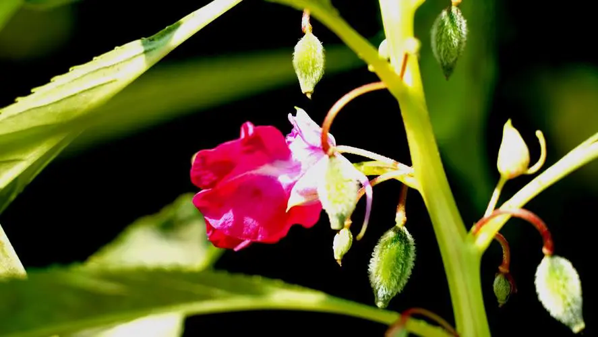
[request] Give me a length estimate for the green seed pod located at (391, 264).
[reply] About 17 millimetres
[request] How far are the red stem located at (525, 217) and the impatiens flower located at (262, 182) from each other?
[reply] About 62 millimetres
[request] the impatiens flower located at (262, 182), width
[reply] About 23 millimetres
[request] I need the width of the green seed pod located at (391, 264).
[reply] About 9 millimetres
